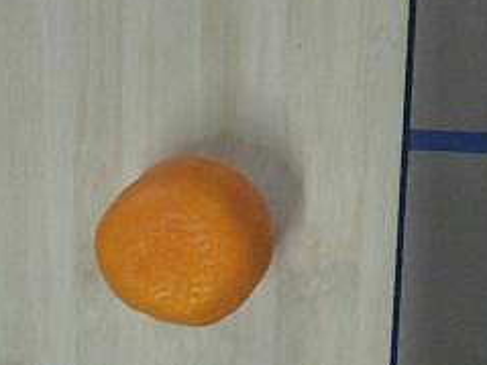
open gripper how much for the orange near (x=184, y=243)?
0.067 metres

